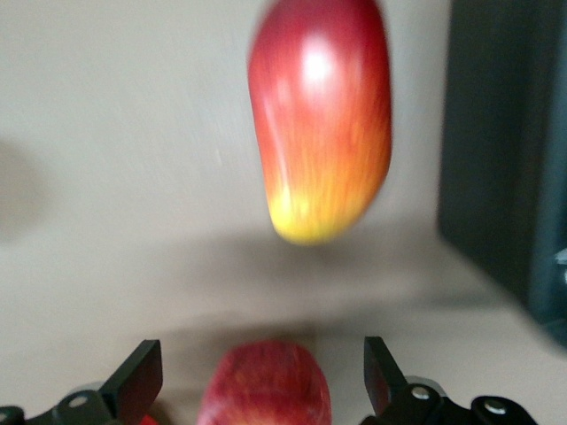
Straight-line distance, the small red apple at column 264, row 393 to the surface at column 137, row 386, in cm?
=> 5.3 centimetres
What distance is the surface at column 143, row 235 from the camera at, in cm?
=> Estimated at 20.1 centimetres.
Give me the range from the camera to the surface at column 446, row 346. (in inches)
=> Around 7.9 inches.
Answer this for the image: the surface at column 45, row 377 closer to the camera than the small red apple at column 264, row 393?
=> Nope.
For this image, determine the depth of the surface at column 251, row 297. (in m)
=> 0.203 metres, roughly.
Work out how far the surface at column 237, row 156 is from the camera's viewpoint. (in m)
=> Approximately 0.193 metres.
